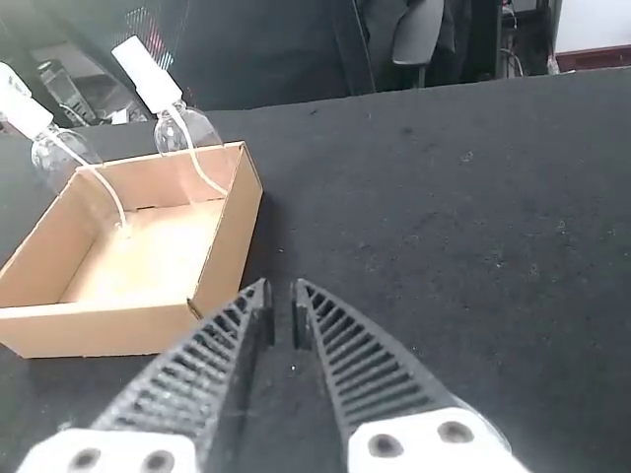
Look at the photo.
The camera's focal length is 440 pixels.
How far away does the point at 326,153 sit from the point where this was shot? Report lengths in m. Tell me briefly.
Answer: The distance between the lens and the point at 326,153 is 0.391 metres.
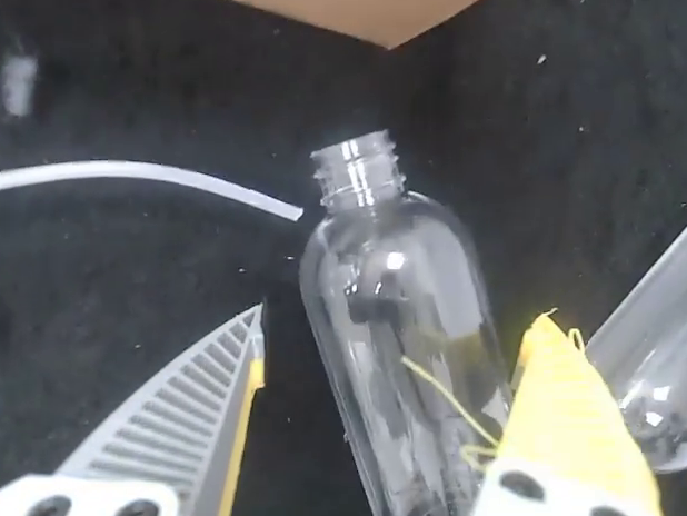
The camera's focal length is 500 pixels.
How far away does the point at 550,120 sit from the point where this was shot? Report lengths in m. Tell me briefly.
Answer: The distance between the lens and the point at 550,120 is 0.196 metres.
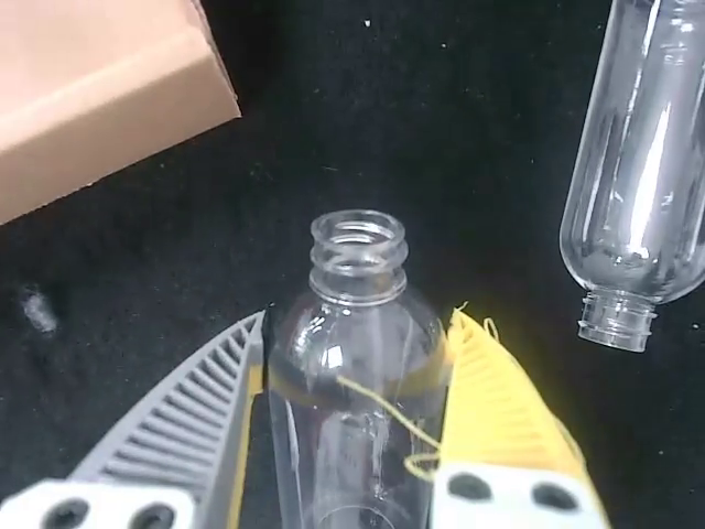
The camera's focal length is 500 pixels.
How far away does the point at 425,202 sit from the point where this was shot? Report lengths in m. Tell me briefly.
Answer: The distance between the lens and the point at 425,202 is 0.195 metres.
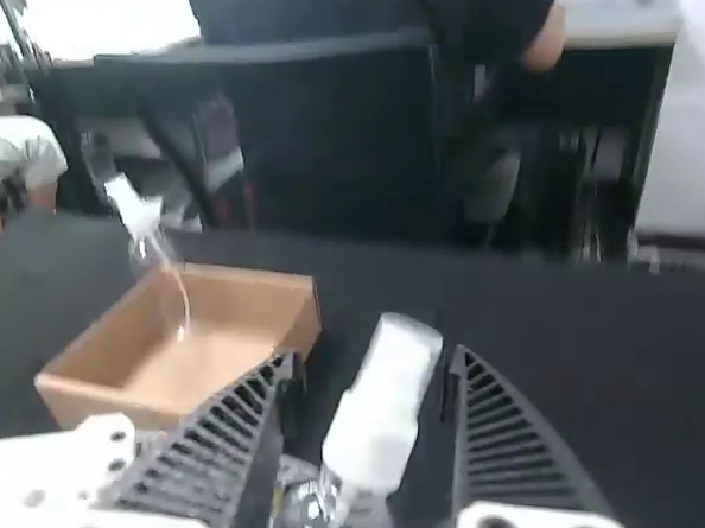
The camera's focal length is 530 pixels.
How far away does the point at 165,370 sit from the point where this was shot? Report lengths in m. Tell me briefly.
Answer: The distance between the lens and the point at 165,370 is 0.433 metres.
